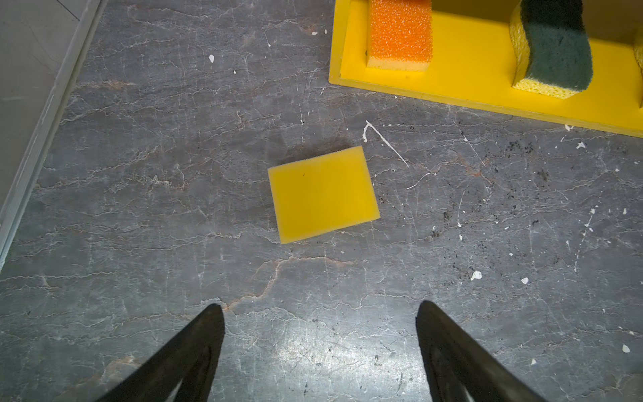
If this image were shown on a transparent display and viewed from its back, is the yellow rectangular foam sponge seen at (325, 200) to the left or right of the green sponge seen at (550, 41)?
Right
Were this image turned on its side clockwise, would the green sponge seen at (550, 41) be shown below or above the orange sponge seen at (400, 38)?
Below
